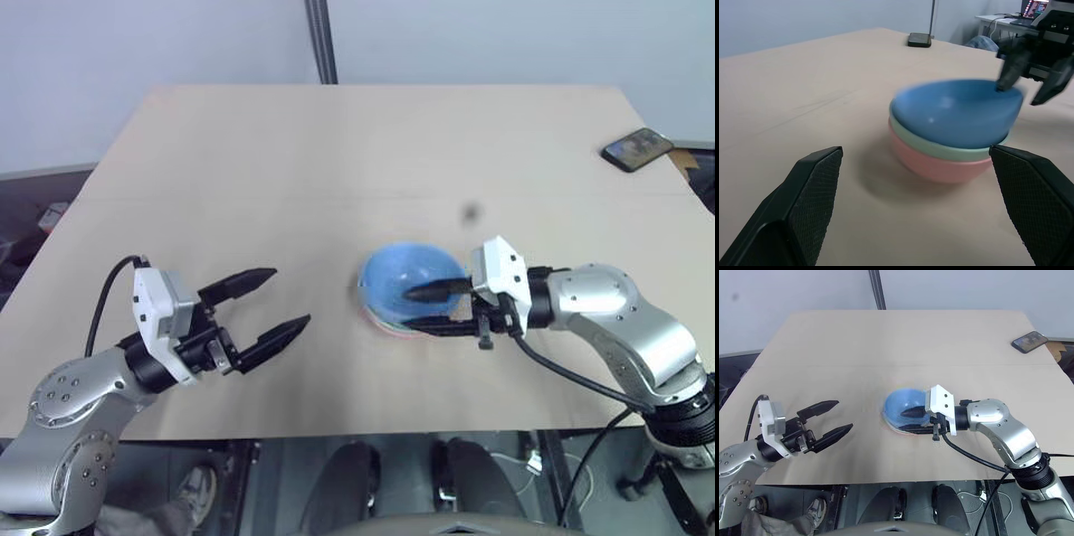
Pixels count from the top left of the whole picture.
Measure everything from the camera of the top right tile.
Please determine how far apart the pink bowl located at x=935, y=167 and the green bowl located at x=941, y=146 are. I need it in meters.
Around 0.025 meters
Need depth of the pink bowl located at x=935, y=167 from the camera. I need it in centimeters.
Around 21.2 centimeters
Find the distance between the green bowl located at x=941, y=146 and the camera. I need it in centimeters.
Around 19.9 centimeters
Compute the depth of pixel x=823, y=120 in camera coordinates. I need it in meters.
Around 0.350 meters
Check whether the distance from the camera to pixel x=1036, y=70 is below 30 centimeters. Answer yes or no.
Yes
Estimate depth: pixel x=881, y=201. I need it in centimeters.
Around 22.7 centimeters
